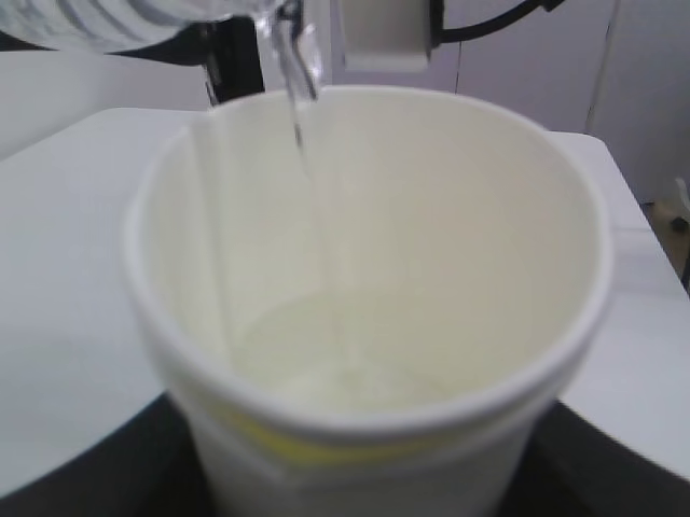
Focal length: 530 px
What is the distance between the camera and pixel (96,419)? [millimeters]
243

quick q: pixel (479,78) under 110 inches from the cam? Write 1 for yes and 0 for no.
1

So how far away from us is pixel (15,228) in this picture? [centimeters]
39.3

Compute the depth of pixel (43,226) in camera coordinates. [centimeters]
39.6

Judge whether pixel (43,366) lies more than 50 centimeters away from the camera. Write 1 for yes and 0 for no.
0

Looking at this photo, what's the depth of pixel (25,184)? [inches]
18.0

